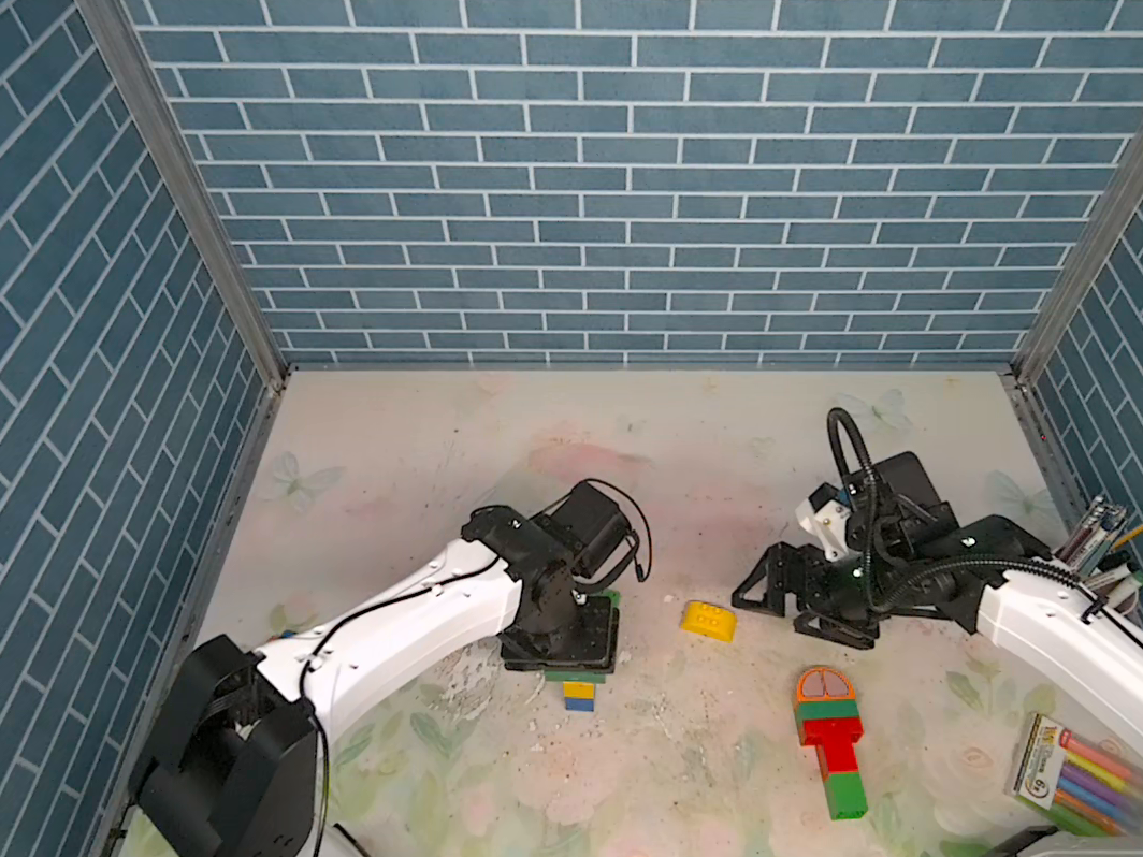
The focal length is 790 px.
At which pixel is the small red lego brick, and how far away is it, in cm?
(838, 749), 84.9 cm
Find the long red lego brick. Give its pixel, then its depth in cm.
(818, 730), 86.8 cm
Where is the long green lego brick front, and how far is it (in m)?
(819, 710), 0.877 m
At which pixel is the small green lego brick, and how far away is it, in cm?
(847, 792), 83.0 cm
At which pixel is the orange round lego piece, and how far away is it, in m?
(816, 683), 0.883 m
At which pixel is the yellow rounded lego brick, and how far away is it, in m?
(713, 622), 0.946 m
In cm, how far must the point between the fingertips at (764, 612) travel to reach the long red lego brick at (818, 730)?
16.9
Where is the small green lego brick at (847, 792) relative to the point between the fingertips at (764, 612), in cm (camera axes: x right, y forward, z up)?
9.1, 2.1, -19.3
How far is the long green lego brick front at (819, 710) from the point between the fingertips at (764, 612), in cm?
15.8
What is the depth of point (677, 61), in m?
0.90
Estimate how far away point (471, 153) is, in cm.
99.2
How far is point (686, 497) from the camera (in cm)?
107.6
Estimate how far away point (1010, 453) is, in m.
1.17
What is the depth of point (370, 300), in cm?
117.9
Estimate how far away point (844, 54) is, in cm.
89.8
